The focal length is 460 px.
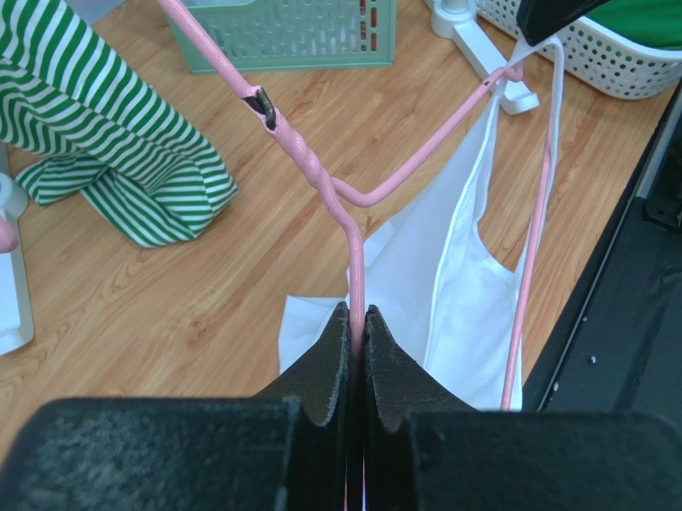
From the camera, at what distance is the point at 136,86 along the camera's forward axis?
1.156ft

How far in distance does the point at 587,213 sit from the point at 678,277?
103mm

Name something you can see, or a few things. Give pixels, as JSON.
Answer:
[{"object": "hanger", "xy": [302, 152]}]

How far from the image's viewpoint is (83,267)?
475 mm

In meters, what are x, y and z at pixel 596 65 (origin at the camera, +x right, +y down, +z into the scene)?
(0.290, -0.216, 0.509)

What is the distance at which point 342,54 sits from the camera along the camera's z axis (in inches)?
22.38

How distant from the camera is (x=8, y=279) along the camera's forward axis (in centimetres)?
44.9

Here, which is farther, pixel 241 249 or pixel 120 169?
pixel 241 249

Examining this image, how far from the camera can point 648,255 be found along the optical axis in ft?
1.439

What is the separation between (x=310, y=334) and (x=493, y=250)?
19.8 cm

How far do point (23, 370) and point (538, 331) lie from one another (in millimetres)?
473

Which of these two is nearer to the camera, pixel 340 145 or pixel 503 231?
pixel 503 231

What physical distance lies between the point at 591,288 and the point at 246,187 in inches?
14.49

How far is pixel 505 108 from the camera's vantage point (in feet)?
1.745

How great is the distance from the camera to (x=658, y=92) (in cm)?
53.7

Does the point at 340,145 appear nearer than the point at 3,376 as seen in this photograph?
No

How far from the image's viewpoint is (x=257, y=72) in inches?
23.17

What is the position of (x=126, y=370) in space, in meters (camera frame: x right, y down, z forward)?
(-0.194, 0.104, 0.423)
